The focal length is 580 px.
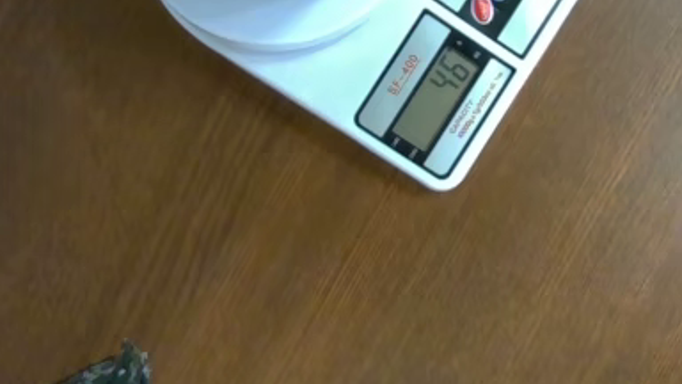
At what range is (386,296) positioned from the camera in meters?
0.304

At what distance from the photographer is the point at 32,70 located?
0.344 metres

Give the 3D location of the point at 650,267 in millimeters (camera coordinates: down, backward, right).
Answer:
(40, -281, 162)

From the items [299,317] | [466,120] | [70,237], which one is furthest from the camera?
[70,237]

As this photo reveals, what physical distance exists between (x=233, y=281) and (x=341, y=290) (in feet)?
0.191

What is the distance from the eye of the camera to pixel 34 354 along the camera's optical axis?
0.336 meters

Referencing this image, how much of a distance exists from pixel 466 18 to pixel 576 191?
10.6 cm

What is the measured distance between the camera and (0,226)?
13.49 inches

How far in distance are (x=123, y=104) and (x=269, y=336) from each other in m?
0.149

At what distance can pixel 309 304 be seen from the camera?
311 mm

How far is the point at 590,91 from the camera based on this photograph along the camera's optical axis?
11.43 inches

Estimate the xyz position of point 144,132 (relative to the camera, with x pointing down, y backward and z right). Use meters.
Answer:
(-0.032, -0.331, -0.104)

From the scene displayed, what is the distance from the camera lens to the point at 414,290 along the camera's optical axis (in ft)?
0.990

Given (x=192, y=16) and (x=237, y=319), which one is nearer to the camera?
(x=192, y=16)

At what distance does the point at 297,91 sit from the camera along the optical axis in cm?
29.2

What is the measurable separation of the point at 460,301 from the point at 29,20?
283 mm

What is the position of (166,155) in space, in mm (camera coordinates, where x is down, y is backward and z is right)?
(-20, -328, -93)

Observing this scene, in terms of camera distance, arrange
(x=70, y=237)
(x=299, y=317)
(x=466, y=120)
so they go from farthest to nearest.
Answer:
1. (x=70, y=237)
2. (x=299, y=317)
3. (x=466, y=120)

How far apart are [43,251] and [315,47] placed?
0.186m

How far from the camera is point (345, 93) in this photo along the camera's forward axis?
0.949 ft

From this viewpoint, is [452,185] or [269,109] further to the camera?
[269,109]

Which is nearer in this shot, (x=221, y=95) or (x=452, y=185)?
(x=452, y=185)

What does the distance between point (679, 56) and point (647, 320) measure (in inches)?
5.57
